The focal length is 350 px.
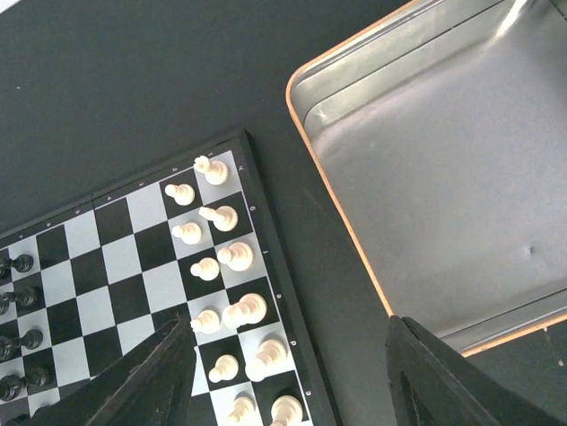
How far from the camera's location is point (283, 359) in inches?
8.85

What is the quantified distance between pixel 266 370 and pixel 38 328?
20.9 centimetres

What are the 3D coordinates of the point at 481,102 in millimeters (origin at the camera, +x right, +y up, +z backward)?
(131, 73, -233)

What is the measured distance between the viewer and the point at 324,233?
0.249 meters

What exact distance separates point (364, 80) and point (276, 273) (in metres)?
0.149

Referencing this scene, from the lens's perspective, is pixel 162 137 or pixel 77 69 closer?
pixel 162 137

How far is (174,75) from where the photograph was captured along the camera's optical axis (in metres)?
0.302

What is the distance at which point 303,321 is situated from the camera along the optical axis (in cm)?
23.0

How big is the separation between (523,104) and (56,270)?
0.367 meters

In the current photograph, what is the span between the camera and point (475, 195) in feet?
0.739

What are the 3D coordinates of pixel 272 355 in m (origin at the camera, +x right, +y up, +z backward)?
(-0.007, -0.089, -0.218)

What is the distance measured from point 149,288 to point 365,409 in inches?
6.79

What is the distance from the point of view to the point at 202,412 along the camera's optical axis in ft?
0.778

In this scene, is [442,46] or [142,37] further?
[142,37]

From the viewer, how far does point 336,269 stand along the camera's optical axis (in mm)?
243

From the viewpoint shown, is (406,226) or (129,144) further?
(129,144)

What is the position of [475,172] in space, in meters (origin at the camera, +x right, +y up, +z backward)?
(0.124, 0.026, -0.227)

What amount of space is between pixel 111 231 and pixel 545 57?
1.087 ft

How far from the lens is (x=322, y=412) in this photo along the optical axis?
0.716 ft

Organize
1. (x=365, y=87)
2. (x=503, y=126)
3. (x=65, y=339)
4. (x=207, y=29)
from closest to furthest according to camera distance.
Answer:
1. (x=503, y=126)
2. (x=365, y=87)
3. (x=65, y=339)
4. (x=207, y=29)

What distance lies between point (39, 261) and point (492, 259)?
34.7cm

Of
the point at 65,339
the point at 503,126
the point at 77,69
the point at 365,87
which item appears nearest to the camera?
the point at 503,126

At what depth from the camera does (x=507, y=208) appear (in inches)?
8.64
